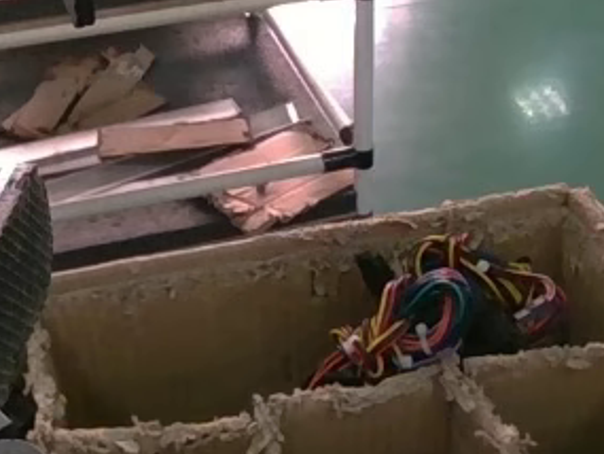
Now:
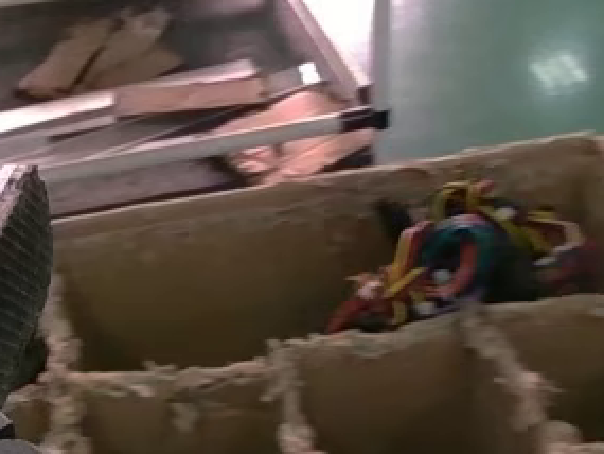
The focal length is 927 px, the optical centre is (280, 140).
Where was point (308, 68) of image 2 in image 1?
[291, 108]
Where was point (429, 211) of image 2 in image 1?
[409, 264]
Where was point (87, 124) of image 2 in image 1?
[71, 164]
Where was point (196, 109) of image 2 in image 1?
[180, 149]
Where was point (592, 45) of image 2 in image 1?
[573, 80]
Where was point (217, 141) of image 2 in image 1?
[201, 181]
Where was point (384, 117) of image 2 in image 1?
[368, 157]
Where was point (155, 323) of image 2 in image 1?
[140, 376]
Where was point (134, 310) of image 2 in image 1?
[119, 364]
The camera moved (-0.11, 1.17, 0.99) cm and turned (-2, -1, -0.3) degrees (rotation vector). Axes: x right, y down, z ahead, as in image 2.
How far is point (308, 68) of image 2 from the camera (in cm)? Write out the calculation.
In image 1: (291, 108)
Lens distortion: small
Corrected for the turn = (291, 108) rotated by (2, 1, 0.3) degrees = (307, 76)
Disparity in y = 76 − 68 = 8 px, too small to triangulate
Estimated depth ≈ 165.8 cm
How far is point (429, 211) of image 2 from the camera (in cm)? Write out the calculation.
In image 1: (409, 264)
Lens distortion: small
Corrected for the turn = (409, 264) rotated by (2, 1, 0.3) degrees = (424, 232)
Disparity in y = 232 − 211 = 21 px
Pixels from centre = 232 − 140 = 92 px
Depth = (focal length × move down − pixels from centre × move ahead) / disparity = (927 × 1.17 − 92 × 0.99) / 21 = (1084.59 − 91.08) / 21 = 993.51 / 21 = 47.3 cm
